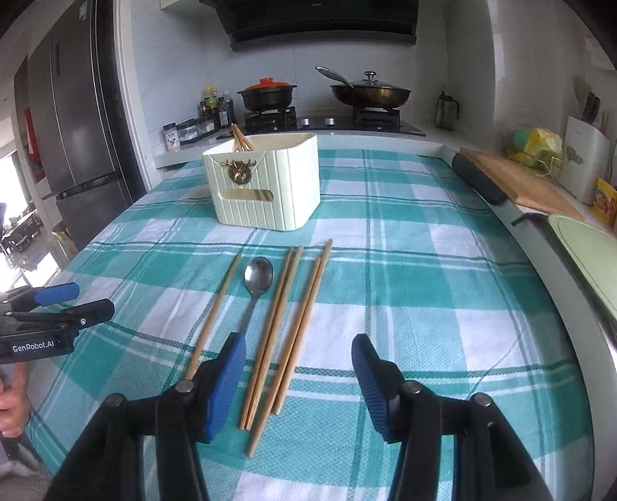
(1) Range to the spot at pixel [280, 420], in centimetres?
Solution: 15.9 centimeters
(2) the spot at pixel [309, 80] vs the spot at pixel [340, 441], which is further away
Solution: The spot at pixel [309, 80]
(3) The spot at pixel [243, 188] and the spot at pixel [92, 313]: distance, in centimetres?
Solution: 26.7 centimeters
